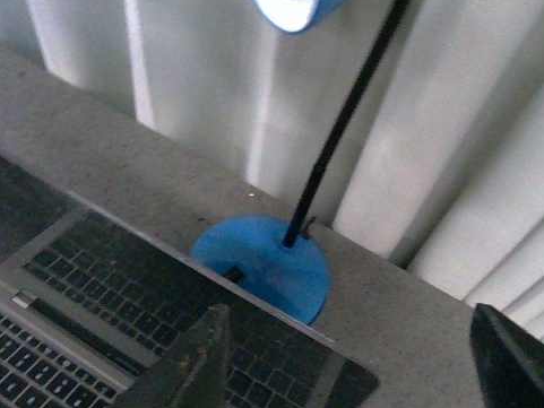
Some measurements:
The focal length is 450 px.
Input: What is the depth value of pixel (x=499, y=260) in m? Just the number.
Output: 0.400
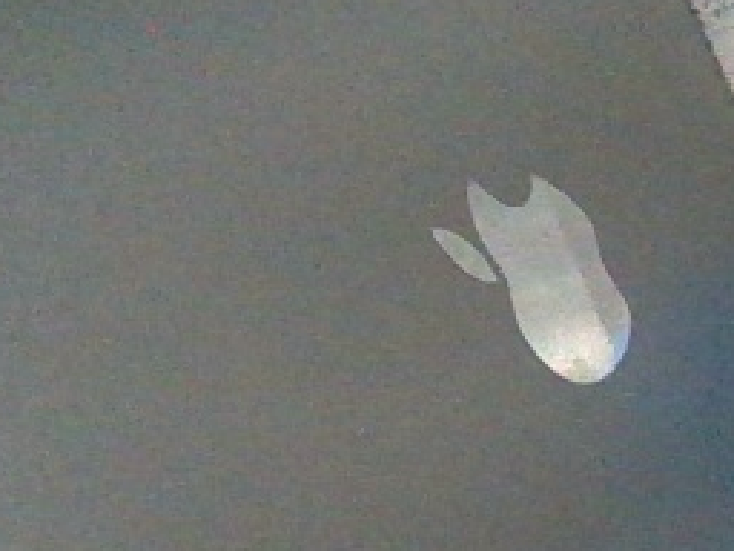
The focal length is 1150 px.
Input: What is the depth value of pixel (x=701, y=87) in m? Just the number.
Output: 0.247
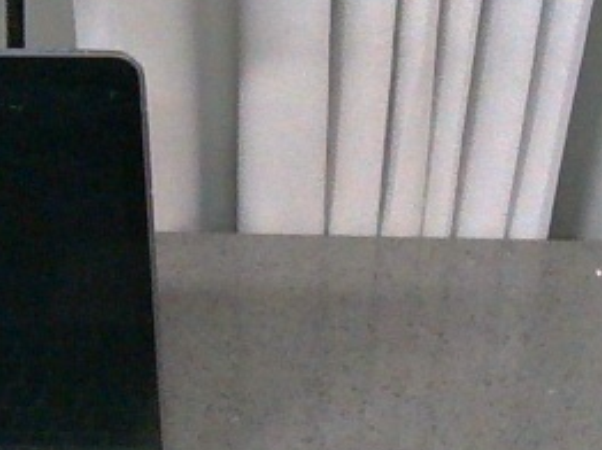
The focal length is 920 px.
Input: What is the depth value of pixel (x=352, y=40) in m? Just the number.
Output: 0.555
